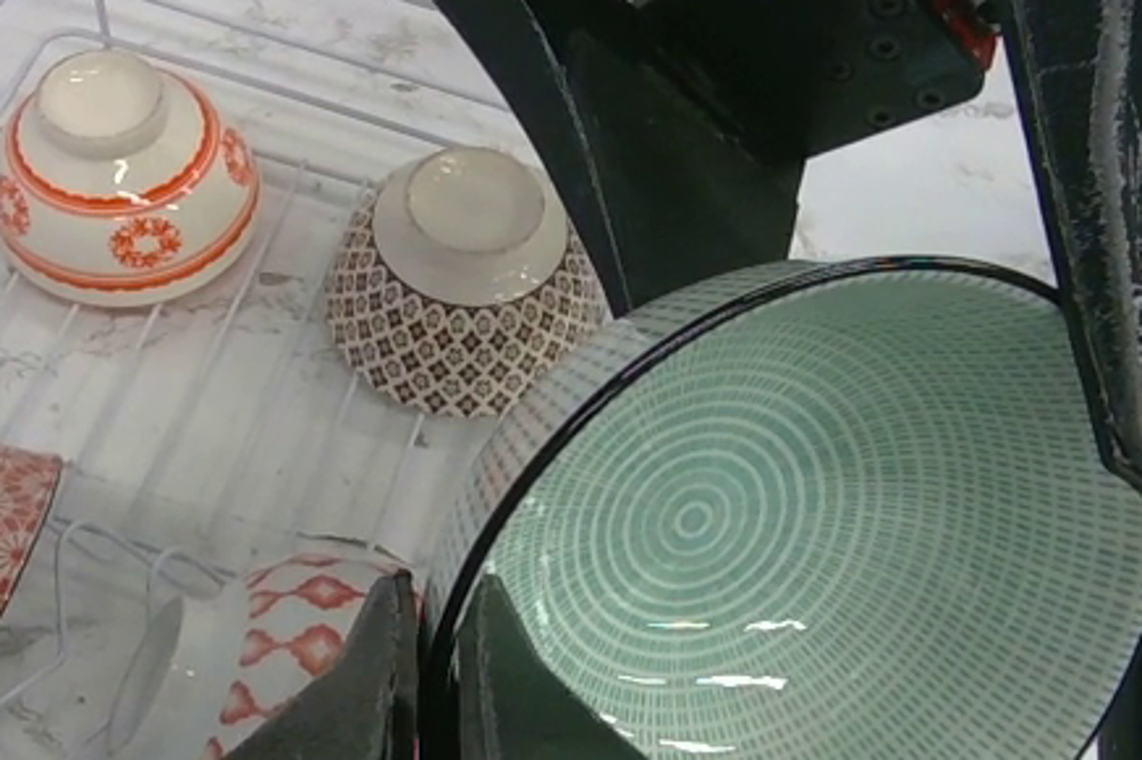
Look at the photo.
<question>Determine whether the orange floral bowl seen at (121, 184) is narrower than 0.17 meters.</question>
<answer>yes</answer>
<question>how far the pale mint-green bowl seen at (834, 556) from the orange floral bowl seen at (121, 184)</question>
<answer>0.316 meters</answer>
